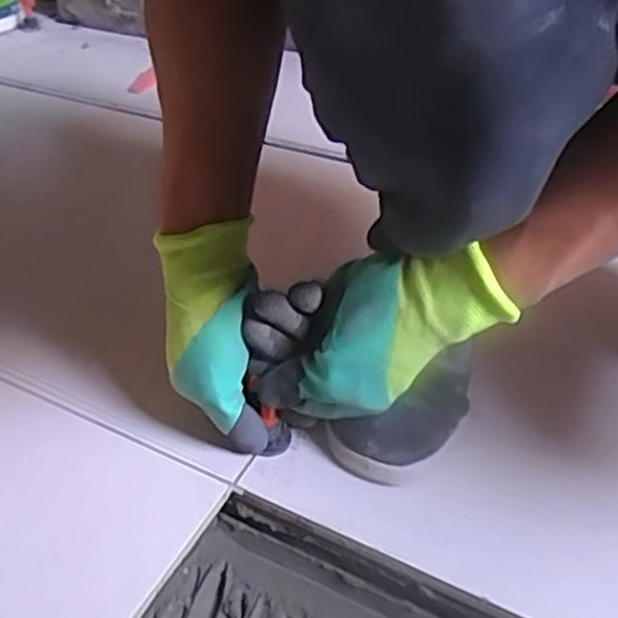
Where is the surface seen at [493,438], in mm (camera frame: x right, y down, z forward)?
(122, 86, 505)

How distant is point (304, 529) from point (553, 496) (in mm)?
160

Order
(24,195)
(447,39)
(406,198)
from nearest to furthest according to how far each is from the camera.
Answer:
(447,39) → (406,198) → (24,195)

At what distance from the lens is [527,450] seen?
0.508 m

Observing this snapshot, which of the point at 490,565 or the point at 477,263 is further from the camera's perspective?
the point at 490,565

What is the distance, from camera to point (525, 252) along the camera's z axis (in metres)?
0.376

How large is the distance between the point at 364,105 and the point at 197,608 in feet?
0.979

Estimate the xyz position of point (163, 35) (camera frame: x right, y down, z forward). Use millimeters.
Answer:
(-80, -150, 397)

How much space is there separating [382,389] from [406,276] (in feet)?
0.215

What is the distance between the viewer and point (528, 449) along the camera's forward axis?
508 mm

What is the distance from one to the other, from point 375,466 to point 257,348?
0.105 meters

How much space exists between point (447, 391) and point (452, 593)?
12.5 centimetres

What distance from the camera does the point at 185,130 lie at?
412mm

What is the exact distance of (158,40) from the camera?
400 millimetres

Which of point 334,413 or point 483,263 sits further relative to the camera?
point 334,413

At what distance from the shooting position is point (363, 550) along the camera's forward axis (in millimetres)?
438

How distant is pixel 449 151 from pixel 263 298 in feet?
0.663

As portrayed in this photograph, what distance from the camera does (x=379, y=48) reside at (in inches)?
8.05

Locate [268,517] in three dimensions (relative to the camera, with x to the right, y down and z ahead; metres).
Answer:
(-0.027, 0.134, 0.468)

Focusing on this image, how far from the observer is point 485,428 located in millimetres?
508

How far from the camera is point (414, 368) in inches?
16.66

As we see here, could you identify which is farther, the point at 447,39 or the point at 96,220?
the point at 96,220

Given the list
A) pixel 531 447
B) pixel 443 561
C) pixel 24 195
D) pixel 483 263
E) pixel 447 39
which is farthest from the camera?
pixel 24 195
